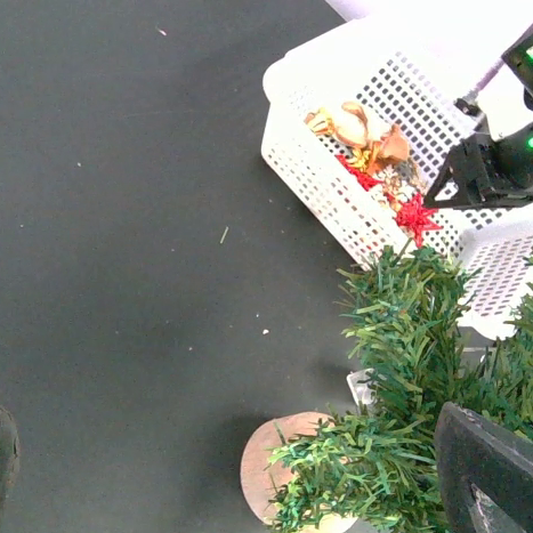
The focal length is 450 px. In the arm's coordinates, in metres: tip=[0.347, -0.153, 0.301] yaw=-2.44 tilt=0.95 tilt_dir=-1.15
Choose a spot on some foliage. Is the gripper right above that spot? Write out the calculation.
Foliage: at (365, 467)
Going straight down, the gripper lands at: (93, 474)
Error right in the picture ≈ 0.096 m
Error up in the picture ≈ -0.001 m
Picture right, in the arm's axes = (cos(yaw), sin(yaw)) = (cos(-2.44), sin(-2.44)) = (-0.764, -0.645)
Picture up, in the arm's axes = (-sin(yaw), cos(yaw)) = (0.645, -0.764)
Move = error right * picture right + error up * picture up = 0.096 * (-0.764, -0.645) + (-0.001) * (0.645, -0.764) = (-0.074, -0.061) m
Goal = tip + move = (0.347, -0.153) + (-0.074, -0.061) = (0.273, -0.214) m
Length of the move = sqrt((-0.074)^2 + (-0.061)^2) = 0.096 m
Lined up (within 0.02 m)? 0.096 >= 0.02, so no
